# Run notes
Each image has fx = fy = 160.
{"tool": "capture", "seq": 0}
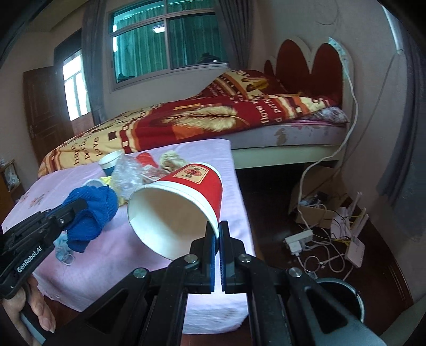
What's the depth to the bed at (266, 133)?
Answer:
About 25.4 inches
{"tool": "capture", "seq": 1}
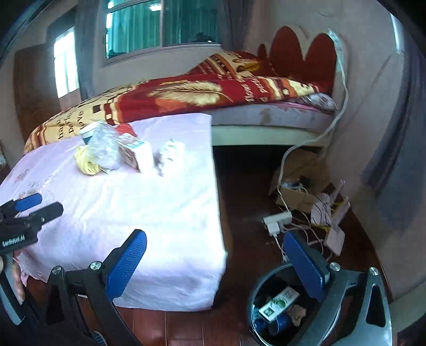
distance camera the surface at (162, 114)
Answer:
About 22.0 inches
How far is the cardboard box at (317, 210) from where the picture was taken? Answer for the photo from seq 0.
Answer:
About 26.4 inches
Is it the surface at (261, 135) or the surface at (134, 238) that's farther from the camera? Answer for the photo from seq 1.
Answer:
The surface at (261, 135)
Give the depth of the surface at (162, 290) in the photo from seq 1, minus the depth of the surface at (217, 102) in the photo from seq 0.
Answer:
-26.2 inches
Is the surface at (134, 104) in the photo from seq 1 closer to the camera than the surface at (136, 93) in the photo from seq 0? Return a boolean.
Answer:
True
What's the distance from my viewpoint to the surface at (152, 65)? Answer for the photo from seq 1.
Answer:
About 59.0 inches
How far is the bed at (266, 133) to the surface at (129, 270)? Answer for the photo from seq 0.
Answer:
About 26.1 inches
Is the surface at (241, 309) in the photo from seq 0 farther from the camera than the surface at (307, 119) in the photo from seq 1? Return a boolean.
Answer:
False
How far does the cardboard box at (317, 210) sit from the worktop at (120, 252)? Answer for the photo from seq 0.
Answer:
About 31.2 inches
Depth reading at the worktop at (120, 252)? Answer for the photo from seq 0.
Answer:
About 8.2 inches
